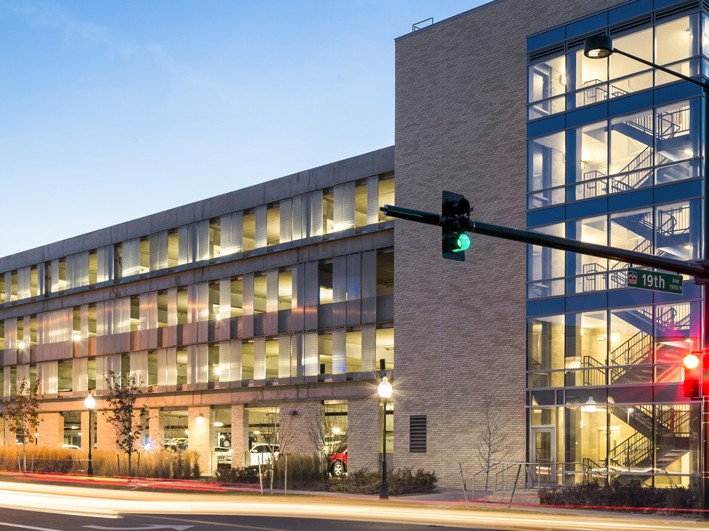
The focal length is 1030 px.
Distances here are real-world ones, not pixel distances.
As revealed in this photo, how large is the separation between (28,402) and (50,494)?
110 ft

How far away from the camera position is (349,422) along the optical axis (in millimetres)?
43269

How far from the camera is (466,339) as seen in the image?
3779 cm

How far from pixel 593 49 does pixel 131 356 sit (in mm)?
43373

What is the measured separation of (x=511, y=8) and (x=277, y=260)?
1717cm

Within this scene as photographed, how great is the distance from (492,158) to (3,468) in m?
33.8

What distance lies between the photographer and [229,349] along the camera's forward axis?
5089cm

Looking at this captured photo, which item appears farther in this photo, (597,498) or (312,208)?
(312,208)

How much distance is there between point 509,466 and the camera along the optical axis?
3533cm

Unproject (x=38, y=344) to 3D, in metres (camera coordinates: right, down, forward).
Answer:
(-19.54, 4.89, 65.62)

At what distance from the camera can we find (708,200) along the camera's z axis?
67.0 feet

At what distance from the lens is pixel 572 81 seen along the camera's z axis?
115ft

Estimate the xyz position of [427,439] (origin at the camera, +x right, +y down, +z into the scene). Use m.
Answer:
(2.76, 6.56, 38.66)

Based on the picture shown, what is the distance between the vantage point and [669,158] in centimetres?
3189

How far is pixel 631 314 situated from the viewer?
32299 mm

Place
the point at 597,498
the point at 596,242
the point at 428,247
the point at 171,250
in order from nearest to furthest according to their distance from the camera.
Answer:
the point at 597,498 < the point at 596,242 < the point at 428,247 < the point at 171,250

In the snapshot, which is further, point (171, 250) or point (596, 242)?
point (171, 250)

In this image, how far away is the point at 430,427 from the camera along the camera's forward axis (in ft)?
126

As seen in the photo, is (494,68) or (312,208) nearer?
(494,68)

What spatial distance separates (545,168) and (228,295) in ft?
68.9

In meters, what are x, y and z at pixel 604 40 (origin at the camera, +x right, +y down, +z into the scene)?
(4.43, -4.00, 17.94)

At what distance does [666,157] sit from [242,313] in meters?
24.7

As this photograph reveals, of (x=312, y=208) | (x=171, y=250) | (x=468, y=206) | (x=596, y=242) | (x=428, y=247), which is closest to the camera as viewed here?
(x=468, y=206)
